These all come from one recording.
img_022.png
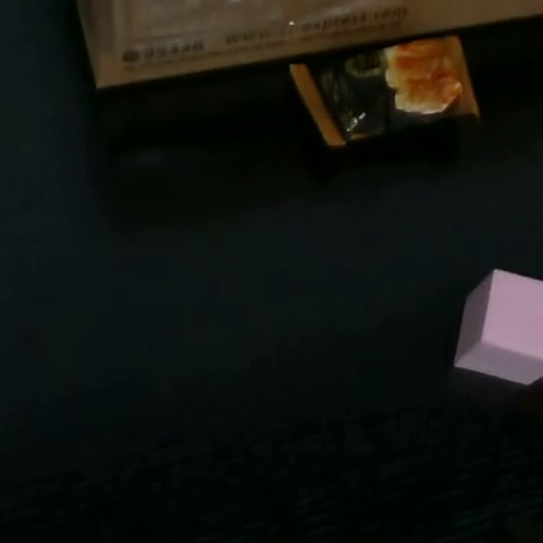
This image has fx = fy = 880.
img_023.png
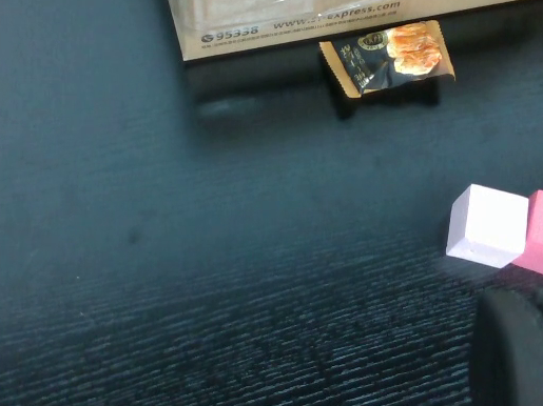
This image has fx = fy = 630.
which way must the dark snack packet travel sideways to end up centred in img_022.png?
left

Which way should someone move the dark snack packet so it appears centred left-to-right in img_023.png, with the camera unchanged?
left

